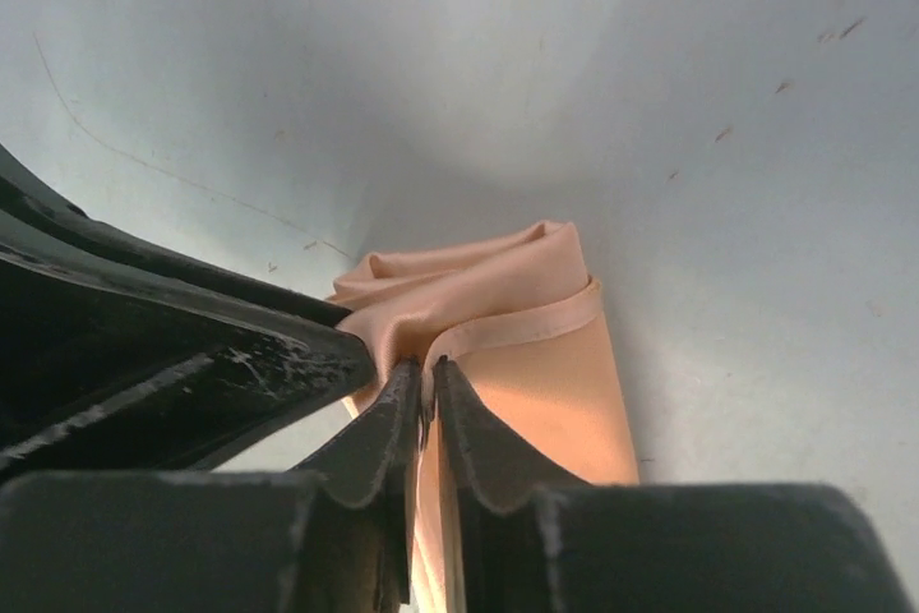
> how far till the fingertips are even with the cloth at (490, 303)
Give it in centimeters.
1.1
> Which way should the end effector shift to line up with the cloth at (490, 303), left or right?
right
